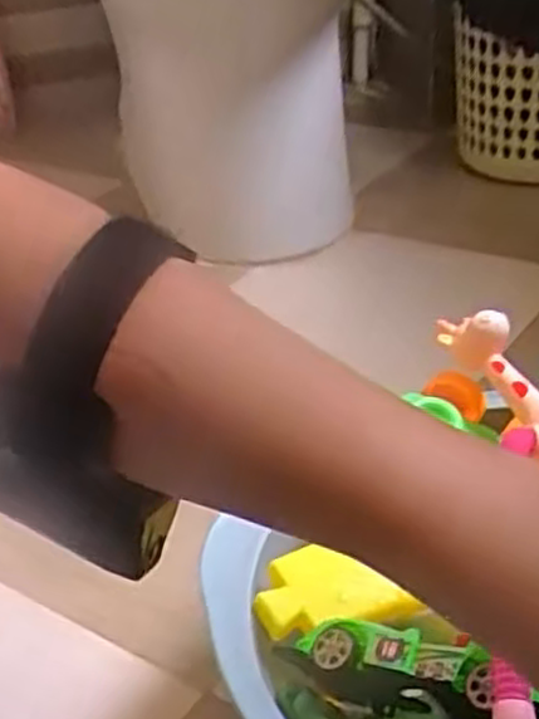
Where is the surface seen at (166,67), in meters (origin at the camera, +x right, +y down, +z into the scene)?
(-0.120, -0.333, 1.098)

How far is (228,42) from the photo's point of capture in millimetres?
1042

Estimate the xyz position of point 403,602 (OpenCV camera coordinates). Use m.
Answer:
(0.063, 0.115, 0.411)

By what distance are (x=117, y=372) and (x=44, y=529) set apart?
8.5 cm

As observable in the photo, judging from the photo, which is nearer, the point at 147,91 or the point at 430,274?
the point at 430,274

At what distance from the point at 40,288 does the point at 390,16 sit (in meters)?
1.158

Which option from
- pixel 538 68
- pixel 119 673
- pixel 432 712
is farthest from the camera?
pixel 538 68

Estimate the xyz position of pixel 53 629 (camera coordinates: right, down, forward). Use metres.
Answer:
(-0.141, 0.176, 0.565)

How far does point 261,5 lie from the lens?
97.0 centimetres

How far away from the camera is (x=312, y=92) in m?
1.072

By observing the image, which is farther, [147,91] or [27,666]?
[147,91]

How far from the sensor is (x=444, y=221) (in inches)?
46.73

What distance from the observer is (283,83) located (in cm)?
108.5

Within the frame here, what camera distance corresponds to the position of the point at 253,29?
3.311ft

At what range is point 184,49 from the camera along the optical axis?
1.065m

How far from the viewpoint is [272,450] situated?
244 millimetres

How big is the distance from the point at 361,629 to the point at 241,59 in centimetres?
82.9

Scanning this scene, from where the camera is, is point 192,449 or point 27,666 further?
point 27,666

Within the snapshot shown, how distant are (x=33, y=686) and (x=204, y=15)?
74.0 centimetres

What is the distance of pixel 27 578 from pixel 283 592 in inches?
10.37

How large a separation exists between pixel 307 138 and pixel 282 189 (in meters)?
0.115

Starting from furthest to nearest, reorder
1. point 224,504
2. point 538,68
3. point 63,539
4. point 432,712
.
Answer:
point 538,68, point 432,712, point 63,539, point 224,504

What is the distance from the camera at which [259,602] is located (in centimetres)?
41.5
